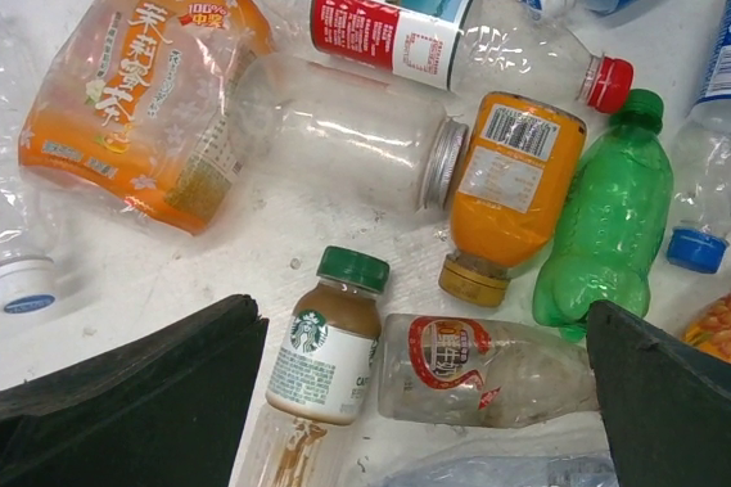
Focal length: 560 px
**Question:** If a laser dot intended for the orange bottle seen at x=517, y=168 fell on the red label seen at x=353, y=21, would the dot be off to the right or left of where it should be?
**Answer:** Left

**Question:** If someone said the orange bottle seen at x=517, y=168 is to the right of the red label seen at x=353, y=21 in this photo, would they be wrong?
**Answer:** No

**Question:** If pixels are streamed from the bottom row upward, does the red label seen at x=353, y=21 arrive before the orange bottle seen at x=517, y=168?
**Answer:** No

